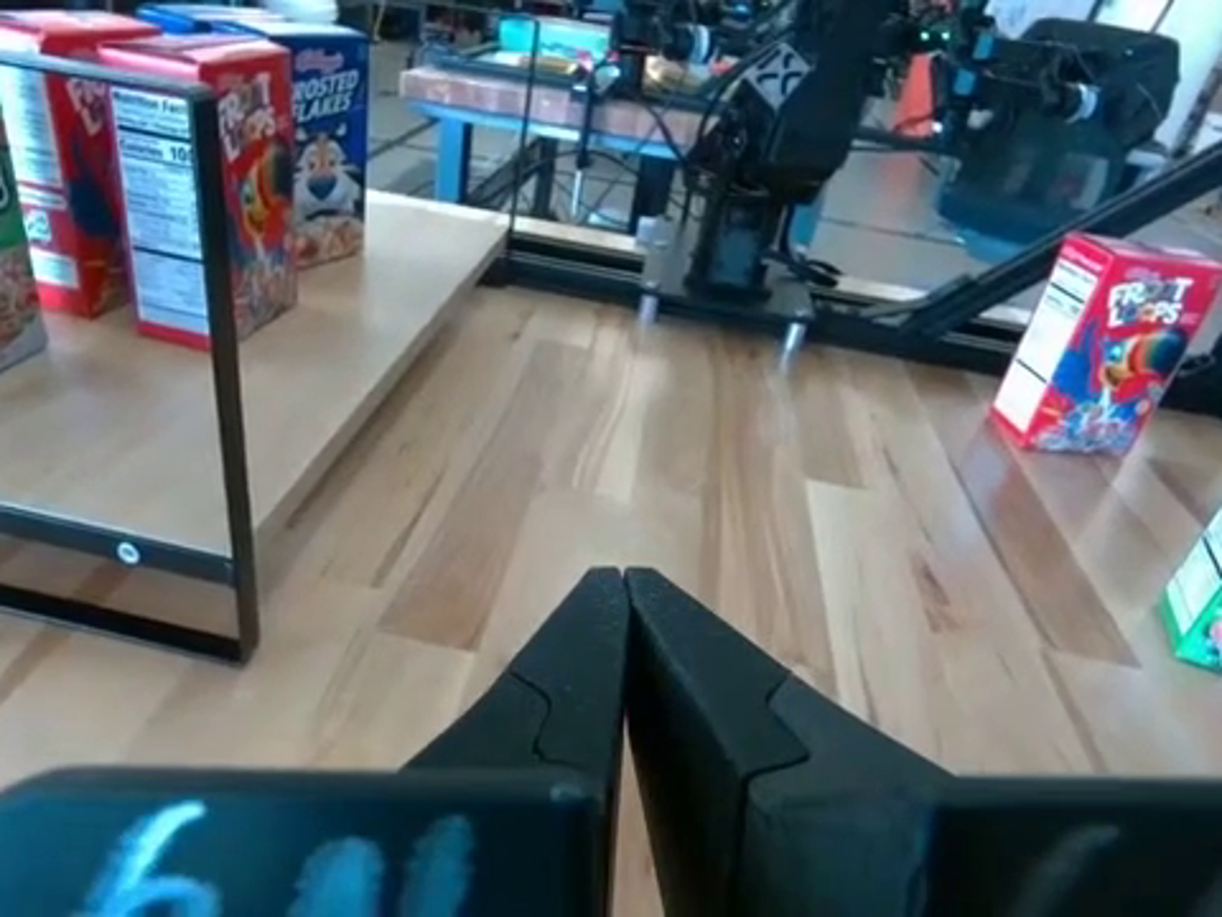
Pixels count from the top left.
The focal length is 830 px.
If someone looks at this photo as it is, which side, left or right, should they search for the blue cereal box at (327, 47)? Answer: left
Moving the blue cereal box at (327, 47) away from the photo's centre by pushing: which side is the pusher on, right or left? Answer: right
